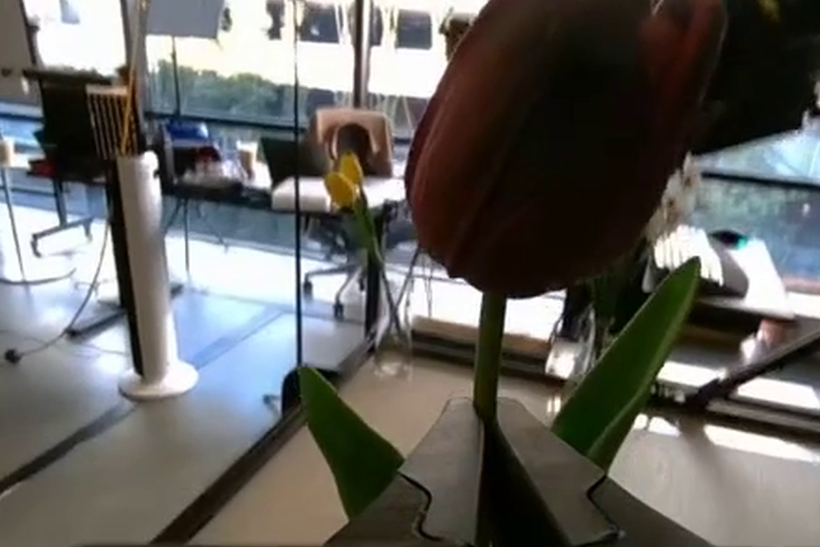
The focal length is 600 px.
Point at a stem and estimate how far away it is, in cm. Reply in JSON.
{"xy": [490, 334], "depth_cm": 10.1}
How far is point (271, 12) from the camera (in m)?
3.269
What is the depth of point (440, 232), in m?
0.088
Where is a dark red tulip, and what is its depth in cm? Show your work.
Location: (551, 138)
Edges: (448, 67), (667, 176)
Apparent span = sqrt((667 - 448)**2 + (176 - 67)**2) = 245 px
Real span ~ 3.4 cm
Distance = focal length * real span / apparent span = 600 * 3.4 / 245 = 8.3 cm
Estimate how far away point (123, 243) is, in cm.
216.7
